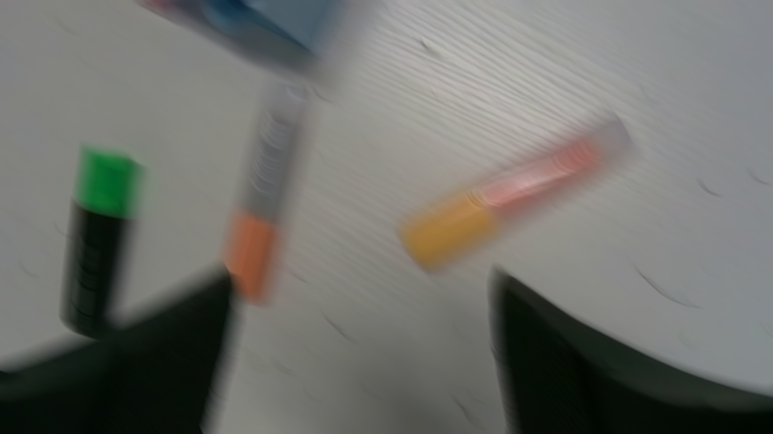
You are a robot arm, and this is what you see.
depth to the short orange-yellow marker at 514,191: 25.1 cm
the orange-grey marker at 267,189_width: 2.3 cm
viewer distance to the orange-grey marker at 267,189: 27.6 cm
